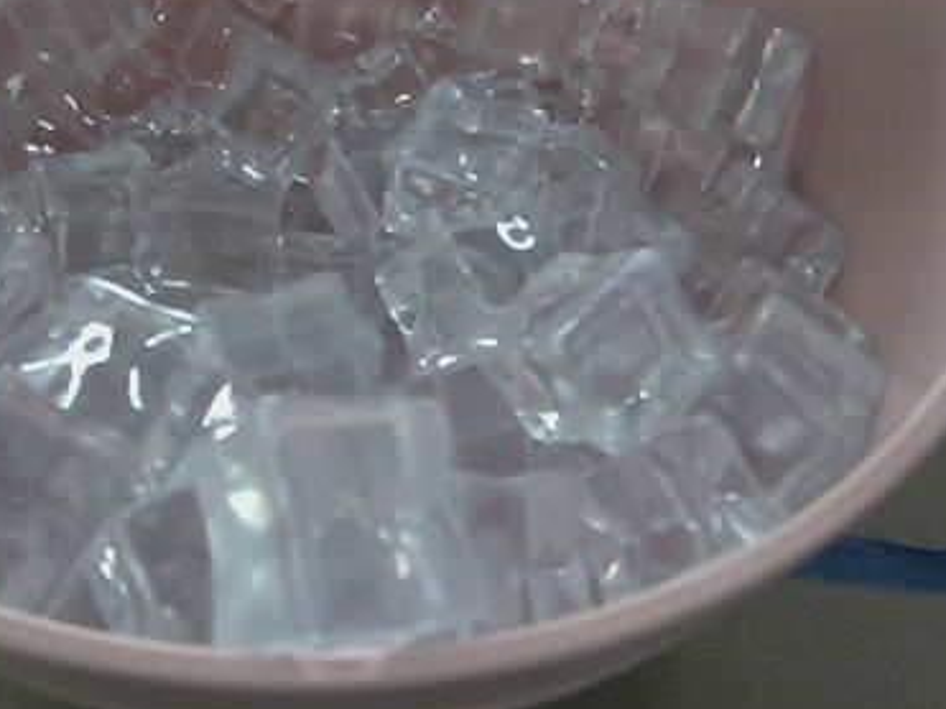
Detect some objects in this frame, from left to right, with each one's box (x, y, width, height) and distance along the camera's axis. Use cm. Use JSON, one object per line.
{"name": "clear ice cube", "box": [74, 487, 138, 156], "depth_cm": 13.3}
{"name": "clear ice cube", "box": [189, 395, 298, 255], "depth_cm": 13.1}
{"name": "clear ice cube", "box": [196, 273, 189, 122], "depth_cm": 16.8}
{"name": "clear ice cube", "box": [209, 38, 130, 151], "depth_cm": 23.6}
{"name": "clear ice cube", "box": [502, 247, 215, 207], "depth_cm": 16.5}
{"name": "clear ice cube", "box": [701, 291, 186, 222], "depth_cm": 15.2}

